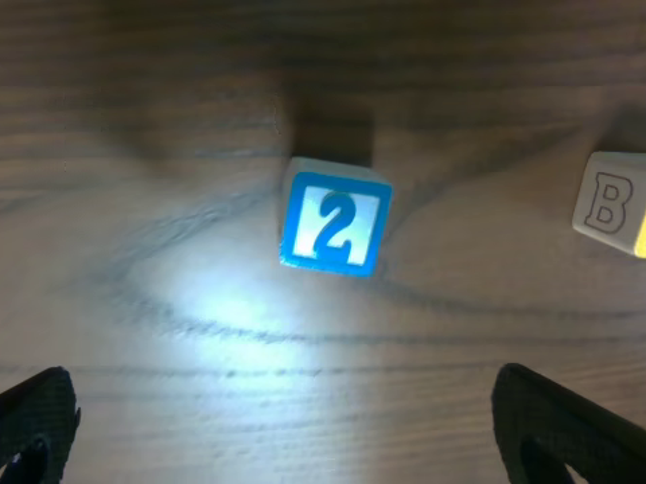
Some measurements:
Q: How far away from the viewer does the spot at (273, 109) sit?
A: I'd say 5.9 in.
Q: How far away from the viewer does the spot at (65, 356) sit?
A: I'd say 6.6 in.
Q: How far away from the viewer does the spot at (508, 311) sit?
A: I'd say 7.3 in.
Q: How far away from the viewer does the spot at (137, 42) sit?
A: I'd say 5.4 in.
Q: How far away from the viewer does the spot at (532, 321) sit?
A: I'd say 7.4 in.
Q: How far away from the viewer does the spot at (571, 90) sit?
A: I'd say 6.3 in.
